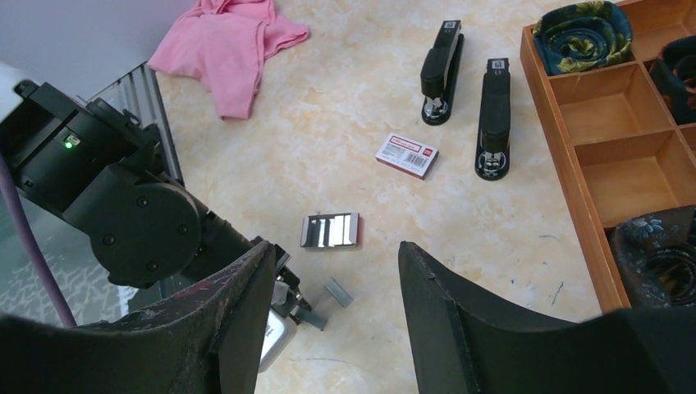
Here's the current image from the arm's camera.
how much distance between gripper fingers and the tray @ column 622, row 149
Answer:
337 mm
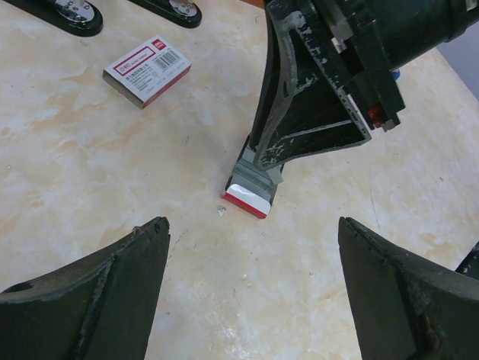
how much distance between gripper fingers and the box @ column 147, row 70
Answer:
183 mm
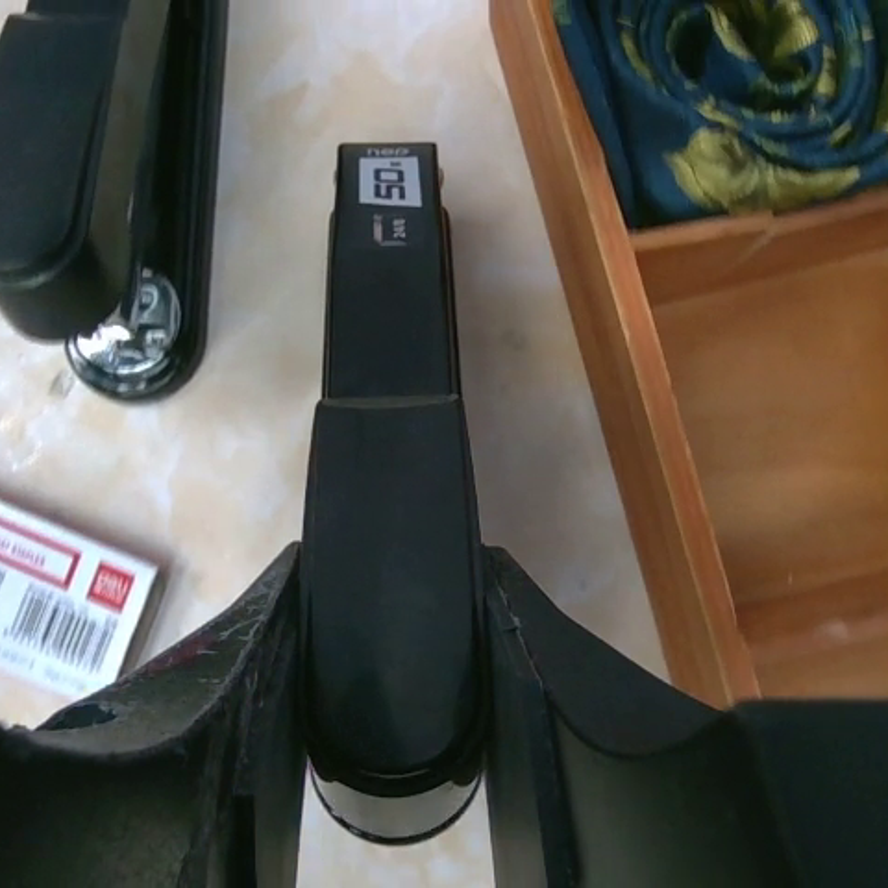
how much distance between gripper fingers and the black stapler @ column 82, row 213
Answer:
89 mm
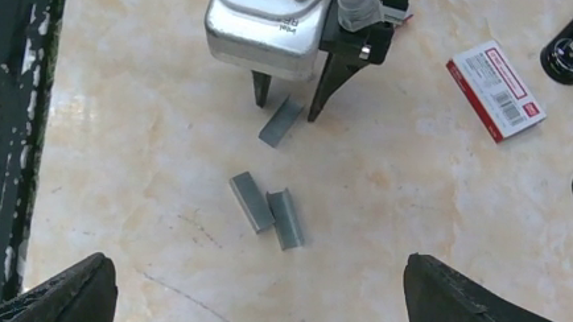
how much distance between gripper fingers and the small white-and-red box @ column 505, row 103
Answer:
303 mm
